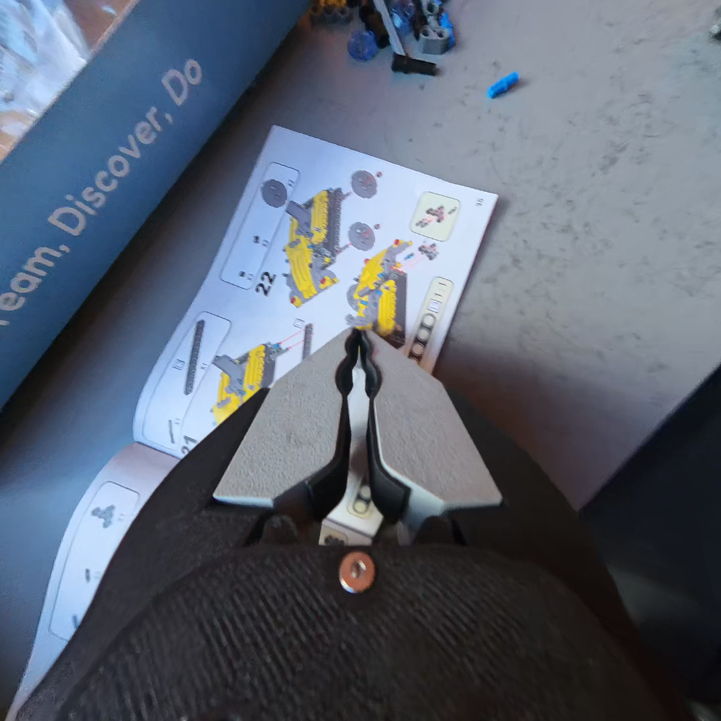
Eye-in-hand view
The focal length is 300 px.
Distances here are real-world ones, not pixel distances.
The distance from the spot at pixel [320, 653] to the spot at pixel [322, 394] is 5.9 cm.
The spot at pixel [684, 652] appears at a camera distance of 21.0 cm.
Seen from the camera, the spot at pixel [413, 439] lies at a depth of 7.8 cm.
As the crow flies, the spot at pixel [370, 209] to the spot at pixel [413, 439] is 13.1 cm.
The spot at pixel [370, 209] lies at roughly 16.1 cm from the camera.
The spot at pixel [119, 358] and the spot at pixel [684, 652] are 40.8 cm apart.
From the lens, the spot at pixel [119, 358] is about 15.6 cm away.
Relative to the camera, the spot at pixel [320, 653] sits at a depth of 4.2 cm.
